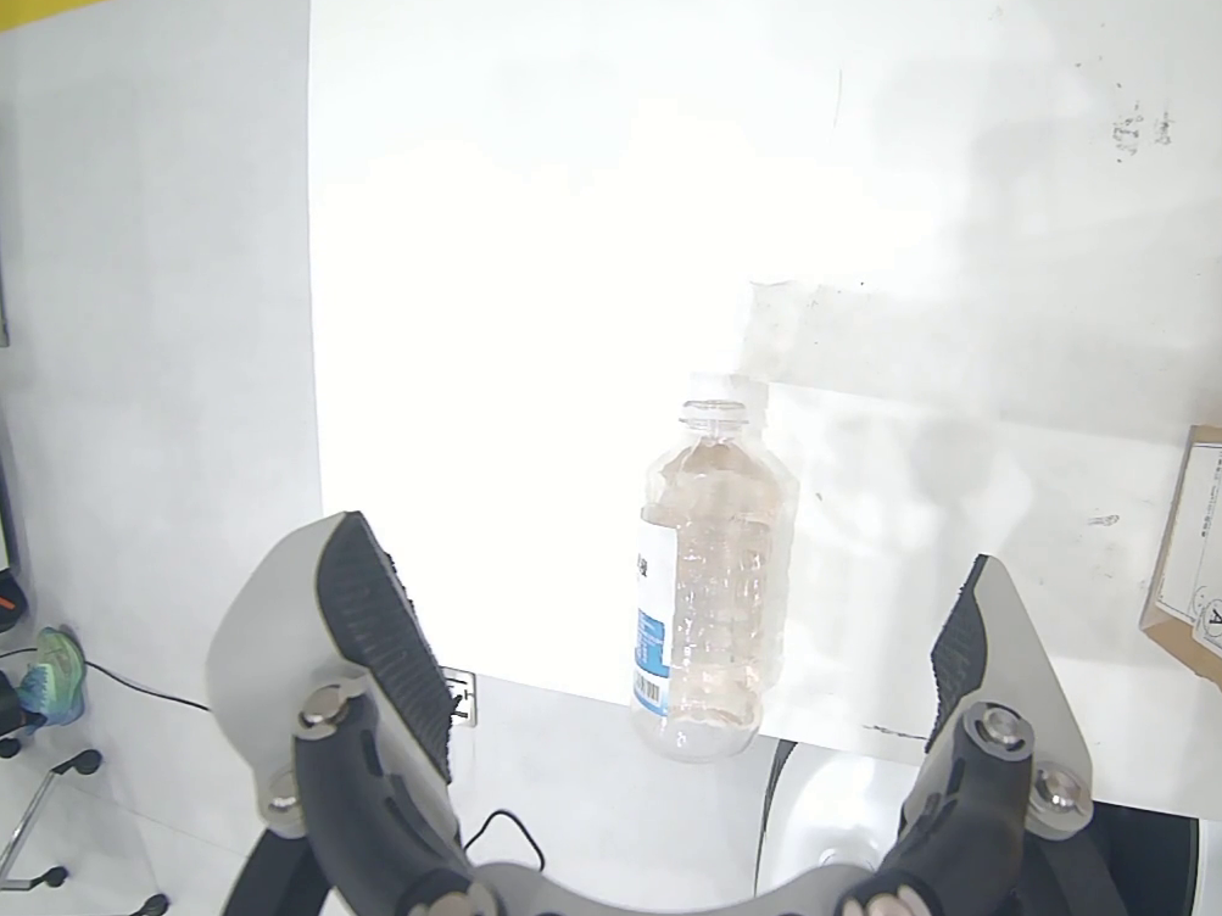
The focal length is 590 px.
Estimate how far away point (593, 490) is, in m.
0.316
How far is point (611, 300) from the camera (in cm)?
29.2
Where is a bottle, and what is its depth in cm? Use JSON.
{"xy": [709, 591], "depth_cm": 23.4}
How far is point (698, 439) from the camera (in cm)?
23.7
